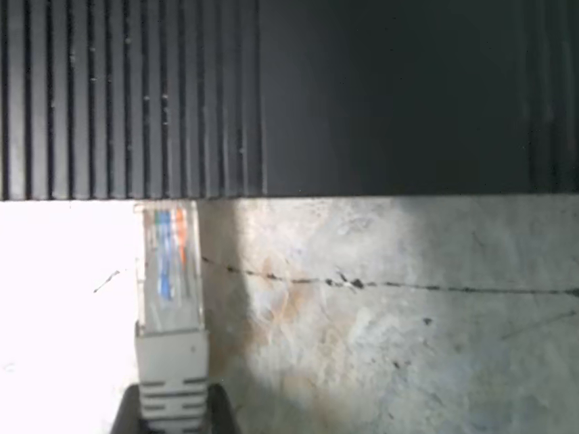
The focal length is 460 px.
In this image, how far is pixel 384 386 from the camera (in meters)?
0.11

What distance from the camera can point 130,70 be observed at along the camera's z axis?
0.07 metres

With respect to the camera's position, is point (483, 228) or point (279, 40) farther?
point (483, 228)

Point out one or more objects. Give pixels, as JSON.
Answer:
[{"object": "plug", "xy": [169, 268]}]

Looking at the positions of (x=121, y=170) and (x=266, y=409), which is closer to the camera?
(x=121, y=170)

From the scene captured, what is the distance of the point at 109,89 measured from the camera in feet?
0.24

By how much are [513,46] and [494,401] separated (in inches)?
2.60

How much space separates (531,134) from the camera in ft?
0.27

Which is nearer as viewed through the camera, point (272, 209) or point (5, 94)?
point (5, 94)

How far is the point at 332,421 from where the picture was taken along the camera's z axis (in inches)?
4.18

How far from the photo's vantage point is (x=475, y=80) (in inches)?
3.13

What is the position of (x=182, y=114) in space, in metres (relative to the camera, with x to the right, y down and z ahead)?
(-0.018, -0.016, 0.074)

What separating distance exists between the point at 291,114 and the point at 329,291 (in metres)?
0.04

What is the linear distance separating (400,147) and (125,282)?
6.1 centimetres

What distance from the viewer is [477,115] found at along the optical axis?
8.0cm

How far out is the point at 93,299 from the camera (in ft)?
0.32

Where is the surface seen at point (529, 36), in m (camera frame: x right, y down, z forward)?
(0.036, -0.027, 0.080)

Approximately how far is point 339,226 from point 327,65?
3.6 cm
